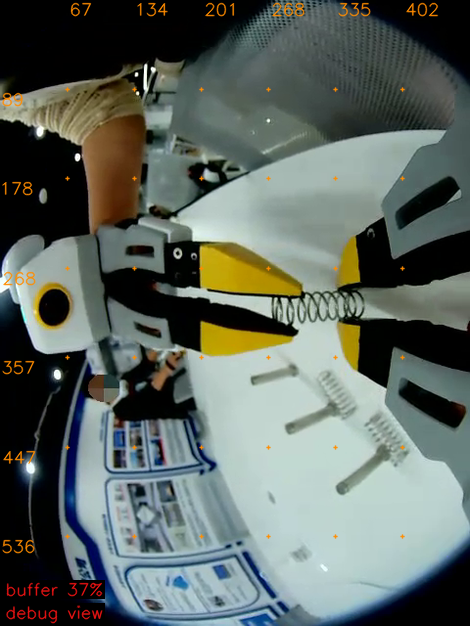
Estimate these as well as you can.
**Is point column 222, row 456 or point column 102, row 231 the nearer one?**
point column 102, row 231

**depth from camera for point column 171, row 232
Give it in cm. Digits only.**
9.7

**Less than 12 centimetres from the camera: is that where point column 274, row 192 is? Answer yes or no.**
no

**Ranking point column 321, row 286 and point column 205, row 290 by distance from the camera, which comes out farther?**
point column 205, row 290

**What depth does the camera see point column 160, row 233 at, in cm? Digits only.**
9.7

